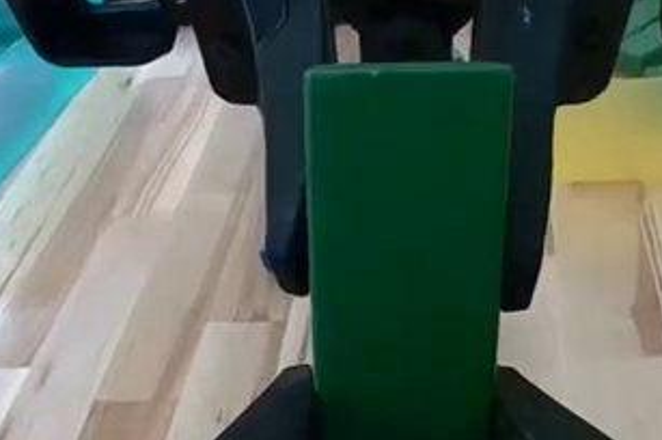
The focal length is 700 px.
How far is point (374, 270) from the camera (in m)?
0.089
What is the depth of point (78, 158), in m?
0.495
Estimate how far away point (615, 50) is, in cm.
13.7
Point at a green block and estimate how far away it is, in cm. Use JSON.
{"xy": [406, 117], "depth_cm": 8.3}
